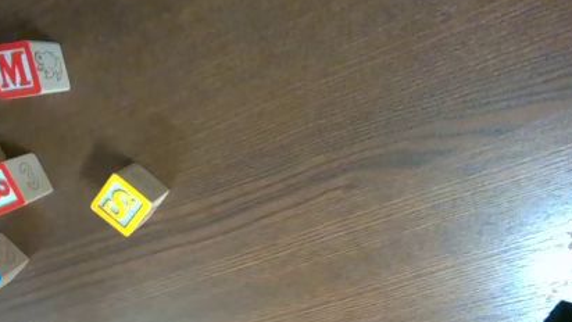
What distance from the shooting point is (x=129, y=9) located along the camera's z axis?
0.28 metres

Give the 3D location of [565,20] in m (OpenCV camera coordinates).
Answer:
(0.154, -0.077, 0.255)

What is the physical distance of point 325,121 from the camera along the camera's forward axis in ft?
0.92

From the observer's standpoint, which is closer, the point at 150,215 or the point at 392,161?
the point at 392,161

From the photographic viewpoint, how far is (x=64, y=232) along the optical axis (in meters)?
0.32

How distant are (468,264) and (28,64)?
298 millimetres

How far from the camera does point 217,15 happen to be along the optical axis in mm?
275

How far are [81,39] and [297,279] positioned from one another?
21.2 cm

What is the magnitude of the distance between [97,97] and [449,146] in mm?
225

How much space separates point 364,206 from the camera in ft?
0.95

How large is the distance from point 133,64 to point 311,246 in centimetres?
16.5

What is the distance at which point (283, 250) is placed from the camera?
11.97 inches

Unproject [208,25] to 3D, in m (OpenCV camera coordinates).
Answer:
(-0.047, -0.081, 0.277)

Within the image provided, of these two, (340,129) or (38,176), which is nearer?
(340,129)

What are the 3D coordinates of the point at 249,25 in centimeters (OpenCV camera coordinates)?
(-2.2, -8.0, 27.4)

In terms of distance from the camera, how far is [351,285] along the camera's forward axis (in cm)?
30.4

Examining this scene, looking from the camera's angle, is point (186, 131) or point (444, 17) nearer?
point (444, 17)

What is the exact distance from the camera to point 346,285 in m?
0.30

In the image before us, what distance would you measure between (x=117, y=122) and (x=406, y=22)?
0.625 ft

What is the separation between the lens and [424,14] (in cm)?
26.3

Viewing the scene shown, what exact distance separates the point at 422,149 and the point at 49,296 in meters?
0.29
